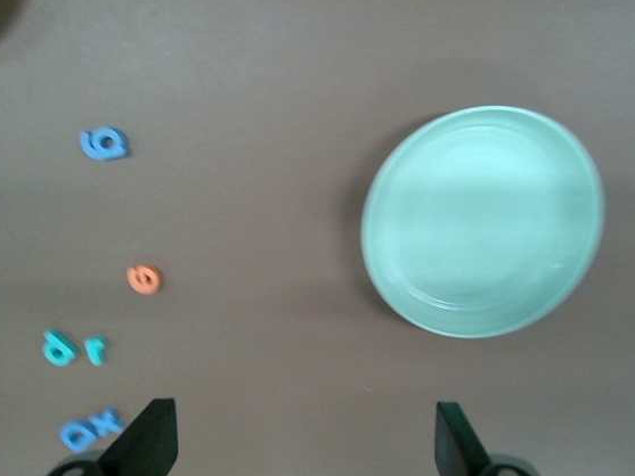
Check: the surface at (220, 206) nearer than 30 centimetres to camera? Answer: No
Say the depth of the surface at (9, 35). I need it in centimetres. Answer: 35.3 centimetres
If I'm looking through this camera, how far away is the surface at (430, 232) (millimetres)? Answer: 381 millimetres
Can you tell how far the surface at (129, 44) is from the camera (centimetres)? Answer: 35.2 centimetres
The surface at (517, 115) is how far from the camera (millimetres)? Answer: 336 millimetres
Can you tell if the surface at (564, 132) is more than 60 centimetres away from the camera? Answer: No
